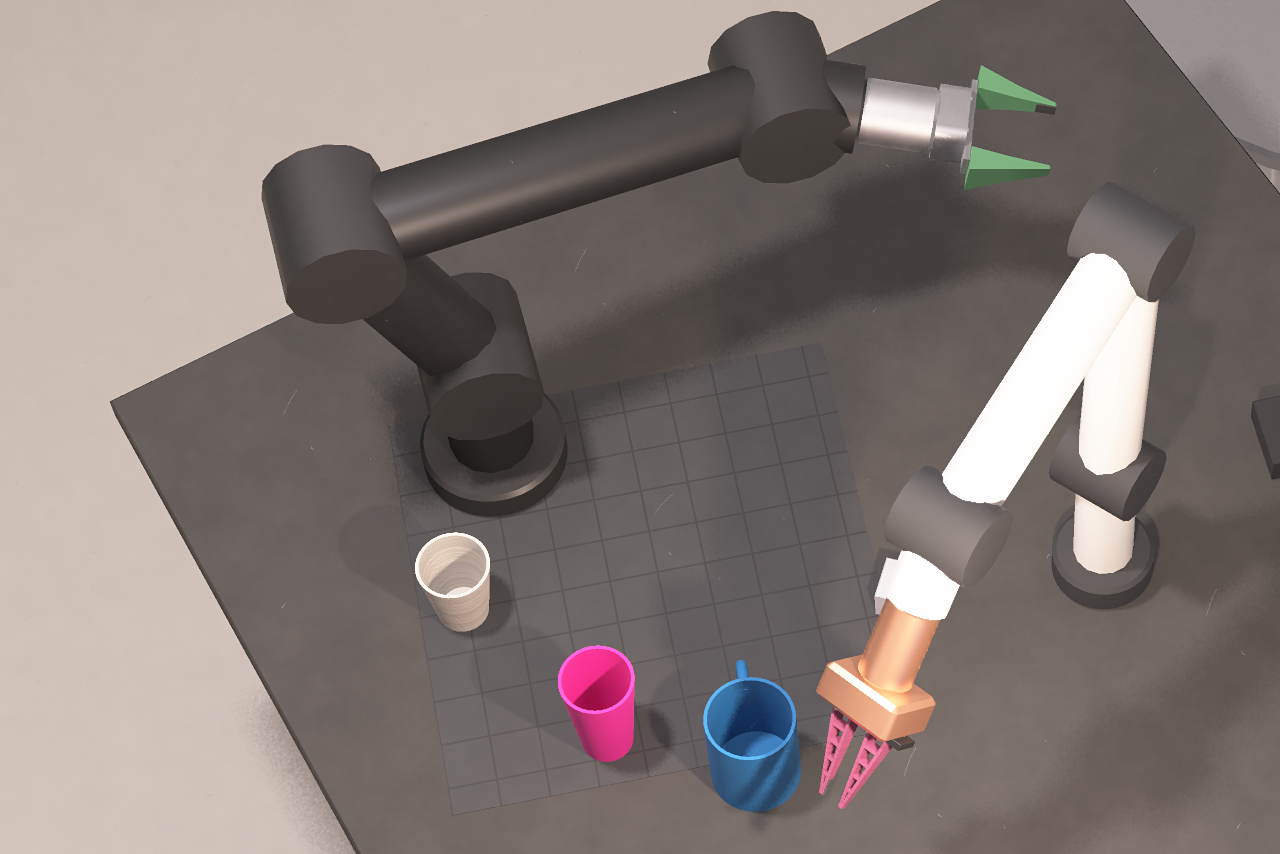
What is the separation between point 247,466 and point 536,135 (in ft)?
1.693

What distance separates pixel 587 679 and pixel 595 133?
0.481 m

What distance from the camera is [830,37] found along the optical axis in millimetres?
4788

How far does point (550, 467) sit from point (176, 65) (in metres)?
1.665

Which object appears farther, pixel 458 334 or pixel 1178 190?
pixel 1178 190

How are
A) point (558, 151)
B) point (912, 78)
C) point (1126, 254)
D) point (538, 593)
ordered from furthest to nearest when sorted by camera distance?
1. point (912, 78)
2. point (538, 593)
3. point (558, 151)
4. point (1126, 254)

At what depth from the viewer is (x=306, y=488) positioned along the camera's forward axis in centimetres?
341.1

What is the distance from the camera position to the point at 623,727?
3.183 m

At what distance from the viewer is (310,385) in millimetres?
3471

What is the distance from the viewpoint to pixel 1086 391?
304.3 cm

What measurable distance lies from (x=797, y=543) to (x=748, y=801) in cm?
27.4

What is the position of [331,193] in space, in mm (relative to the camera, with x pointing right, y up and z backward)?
(-256, 194, -3026)

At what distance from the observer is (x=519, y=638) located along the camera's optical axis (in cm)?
330.7

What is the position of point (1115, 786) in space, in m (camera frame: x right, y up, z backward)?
(0.415, -0.313, -3.182)

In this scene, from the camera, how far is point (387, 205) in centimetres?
304.4

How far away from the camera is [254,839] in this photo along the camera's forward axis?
13.904ft

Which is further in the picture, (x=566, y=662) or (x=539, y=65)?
(x=539, y=65)
